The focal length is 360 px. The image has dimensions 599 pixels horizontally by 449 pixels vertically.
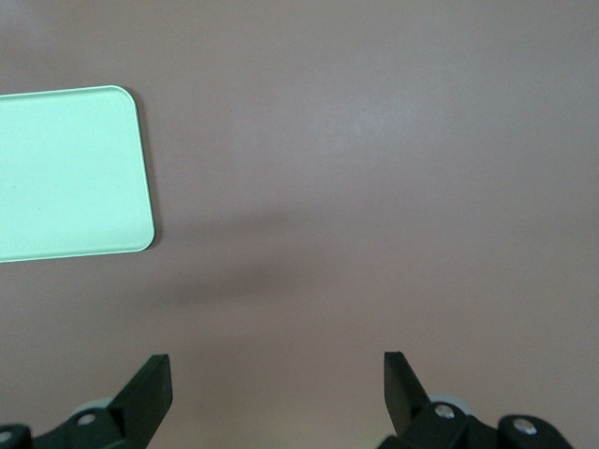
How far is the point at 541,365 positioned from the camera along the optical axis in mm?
630

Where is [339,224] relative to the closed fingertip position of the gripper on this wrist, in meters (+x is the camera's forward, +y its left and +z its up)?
(0.432, -0.072, 0.061)

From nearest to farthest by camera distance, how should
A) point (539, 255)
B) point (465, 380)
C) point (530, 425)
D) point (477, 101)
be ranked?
point (530, 425)
point (477, 101)
point (539, 255)
point (465, 380)

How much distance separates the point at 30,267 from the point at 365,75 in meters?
0.65

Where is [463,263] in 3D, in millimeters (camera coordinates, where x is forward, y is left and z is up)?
(602, -270, -62)

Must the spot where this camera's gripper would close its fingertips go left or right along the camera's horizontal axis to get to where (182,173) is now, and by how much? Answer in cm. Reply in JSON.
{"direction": "left", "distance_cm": 18.2}

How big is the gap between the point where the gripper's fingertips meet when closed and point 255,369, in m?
0.52

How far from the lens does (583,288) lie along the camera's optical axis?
0.60 meters

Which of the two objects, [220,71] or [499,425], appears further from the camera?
[220,71]

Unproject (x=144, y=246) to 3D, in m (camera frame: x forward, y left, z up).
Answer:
(0.604, 0.263, -0.034)

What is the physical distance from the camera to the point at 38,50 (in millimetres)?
558

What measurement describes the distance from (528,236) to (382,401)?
0.38 m

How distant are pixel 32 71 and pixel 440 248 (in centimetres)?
71.0

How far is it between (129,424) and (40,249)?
62.9 cm

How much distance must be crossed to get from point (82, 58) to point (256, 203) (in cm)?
35.1

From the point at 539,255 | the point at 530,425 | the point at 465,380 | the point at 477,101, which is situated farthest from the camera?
the point at 465,380

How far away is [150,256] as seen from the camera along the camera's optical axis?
0.61 meters

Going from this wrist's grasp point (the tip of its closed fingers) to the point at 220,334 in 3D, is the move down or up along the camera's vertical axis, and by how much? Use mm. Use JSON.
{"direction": "down", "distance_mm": 130}

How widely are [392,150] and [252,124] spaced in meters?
0.23

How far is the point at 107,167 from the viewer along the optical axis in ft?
1.92

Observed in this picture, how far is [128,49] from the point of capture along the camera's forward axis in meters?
0.55

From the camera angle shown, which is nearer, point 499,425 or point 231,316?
point 499,425

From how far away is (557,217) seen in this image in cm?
58.6

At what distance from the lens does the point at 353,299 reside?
61.6 cm

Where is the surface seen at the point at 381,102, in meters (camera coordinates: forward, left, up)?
(0.561, -0.123, 0.192)

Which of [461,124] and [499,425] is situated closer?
[499,425]

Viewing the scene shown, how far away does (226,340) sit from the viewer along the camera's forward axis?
24.99 inches
